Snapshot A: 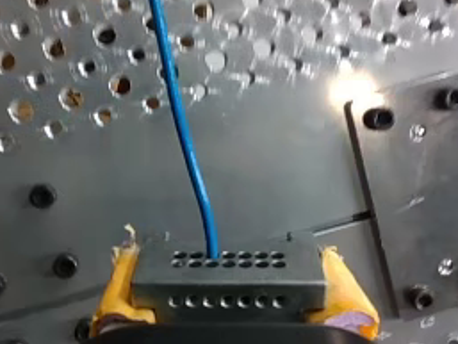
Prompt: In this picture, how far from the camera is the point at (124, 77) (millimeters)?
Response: Roughly 214 millimetres

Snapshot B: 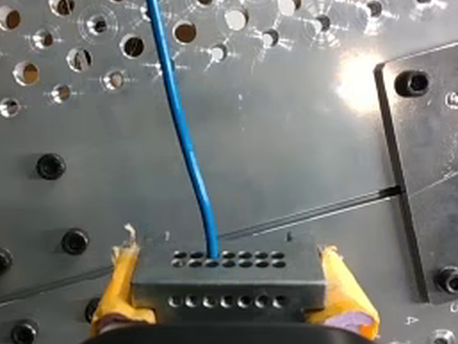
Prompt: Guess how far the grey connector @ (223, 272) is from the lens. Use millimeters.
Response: Roughly 114 millimetres

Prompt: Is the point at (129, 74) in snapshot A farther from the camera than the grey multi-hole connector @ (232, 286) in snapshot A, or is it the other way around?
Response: The point at (129, 74) in snapshot A

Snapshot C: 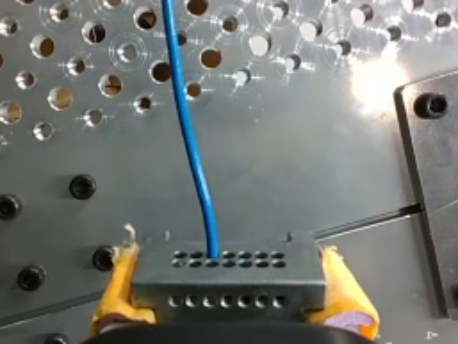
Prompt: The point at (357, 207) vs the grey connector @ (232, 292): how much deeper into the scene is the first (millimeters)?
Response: Roughly 107 millimetres

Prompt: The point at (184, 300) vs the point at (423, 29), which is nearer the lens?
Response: The point at (184, 300)

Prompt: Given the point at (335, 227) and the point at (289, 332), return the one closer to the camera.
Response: The point at (289, 332)

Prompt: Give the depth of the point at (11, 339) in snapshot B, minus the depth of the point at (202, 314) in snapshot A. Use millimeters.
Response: 98 millimetres

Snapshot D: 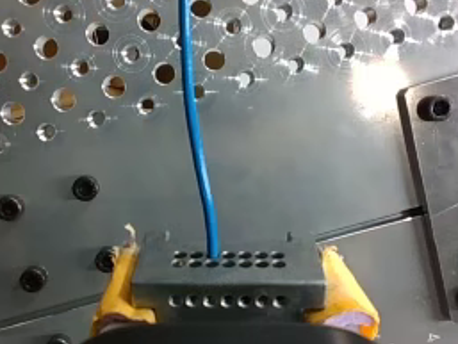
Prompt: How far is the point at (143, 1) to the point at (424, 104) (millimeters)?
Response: Roughly 115 millimetres

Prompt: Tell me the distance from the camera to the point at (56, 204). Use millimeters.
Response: Roughly 212 millimetres

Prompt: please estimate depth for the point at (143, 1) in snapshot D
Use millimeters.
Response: Roughly 204 millimetres

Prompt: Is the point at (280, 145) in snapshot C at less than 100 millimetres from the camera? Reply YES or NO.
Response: NO

